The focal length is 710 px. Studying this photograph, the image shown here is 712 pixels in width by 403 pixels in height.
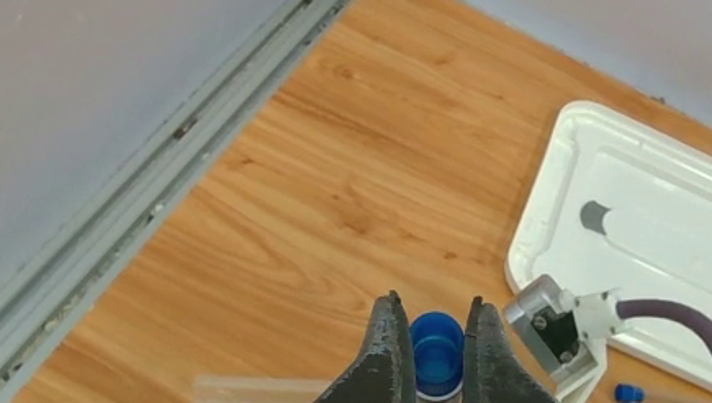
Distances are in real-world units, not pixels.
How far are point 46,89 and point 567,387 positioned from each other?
337 mm

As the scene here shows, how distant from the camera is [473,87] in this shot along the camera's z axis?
0.601 m

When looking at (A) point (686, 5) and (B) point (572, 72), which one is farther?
(B) point (572, 72)

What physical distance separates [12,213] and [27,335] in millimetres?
75

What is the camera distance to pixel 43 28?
0.410 metres

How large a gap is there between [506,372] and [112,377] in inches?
14.18

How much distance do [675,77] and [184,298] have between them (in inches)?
18.64

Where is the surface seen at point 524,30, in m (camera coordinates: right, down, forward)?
(0.160, -0.161, 0.660)

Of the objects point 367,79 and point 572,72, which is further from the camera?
point 572,72

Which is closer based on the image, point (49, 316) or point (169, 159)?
point (49, 316)

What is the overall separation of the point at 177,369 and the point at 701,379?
344mm

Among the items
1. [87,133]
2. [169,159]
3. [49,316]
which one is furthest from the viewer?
[169,159]

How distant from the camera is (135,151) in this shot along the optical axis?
0.563m

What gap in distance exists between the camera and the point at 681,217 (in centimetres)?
55.1

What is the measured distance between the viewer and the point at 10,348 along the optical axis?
443 millimetres

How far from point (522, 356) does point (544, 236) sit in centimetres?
23.0

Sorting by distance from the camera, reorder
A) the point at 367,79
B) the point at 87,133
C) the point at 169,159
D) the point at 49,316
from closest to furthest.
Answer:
the point at 49,316 → the point at 87,133 → the point at 169,159 → the point at 367,79

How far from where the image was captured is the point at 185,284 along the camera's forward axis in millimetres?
455

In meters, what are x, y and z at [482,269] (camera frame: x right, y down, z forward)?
(0.090, 0.048, 0.494)

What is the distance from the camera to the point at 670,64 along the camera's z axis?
0.624 metres

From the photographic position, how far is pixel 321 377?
0.432 m

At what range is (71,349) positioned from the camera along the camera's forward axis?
42.1 centimetres

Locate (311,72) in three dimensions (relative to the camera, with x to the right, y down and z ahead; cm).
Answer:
(-3.3, -10.2, 57.9)
